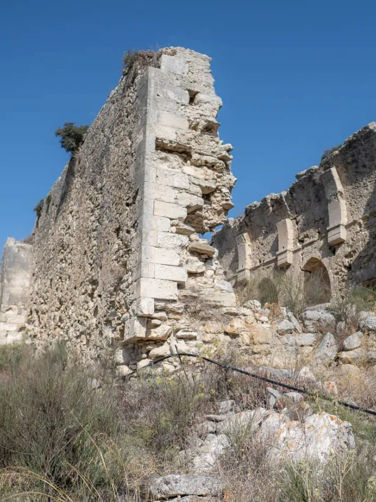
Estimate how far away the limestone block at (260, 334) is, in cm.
751.6
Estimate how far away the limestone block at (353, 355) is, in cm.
721.9
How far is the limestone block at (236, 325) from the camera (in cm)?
743.8
